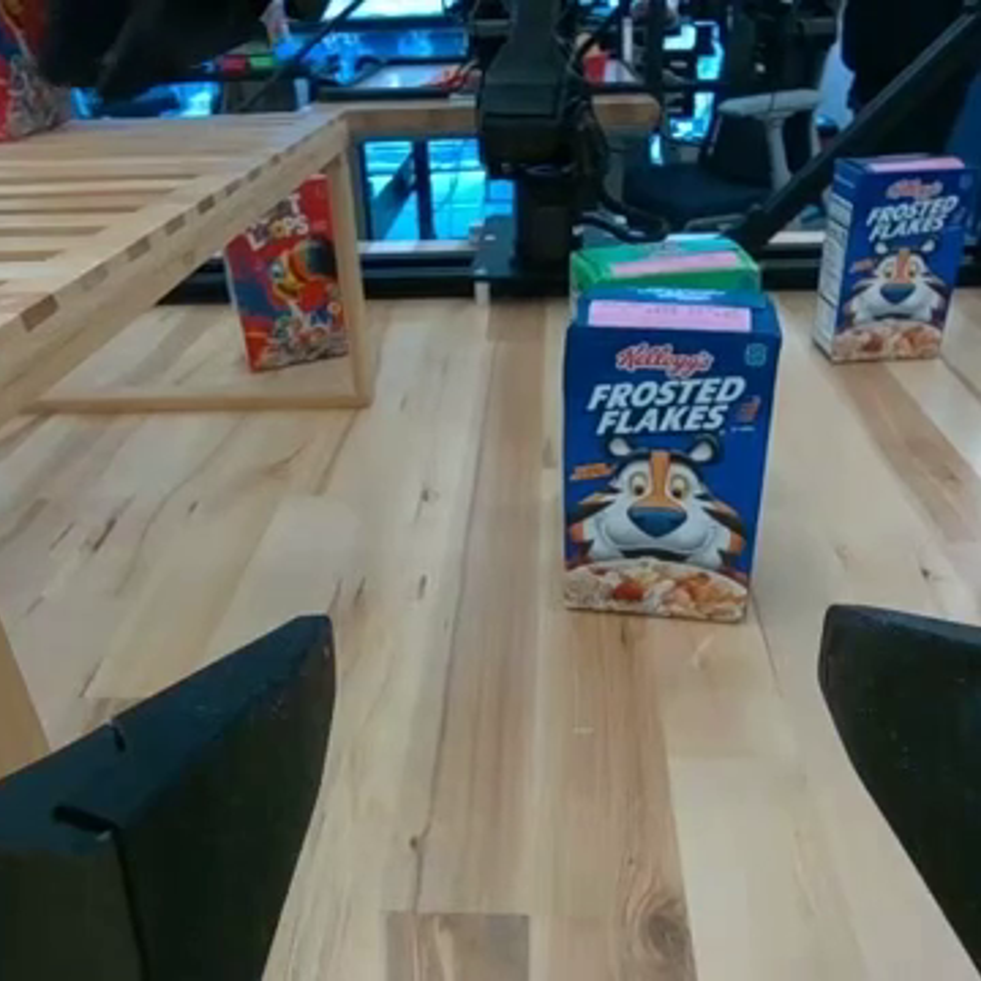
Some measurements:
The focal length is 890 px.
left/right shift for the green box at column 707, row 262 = right 7.7 centimetres
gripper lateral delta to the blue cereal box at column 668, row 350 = right 5.2 centimetres
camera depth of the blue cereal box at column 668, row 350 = 31.4 centimetres
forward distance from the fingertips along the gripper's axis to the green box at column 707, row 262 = 28.0 centimetres
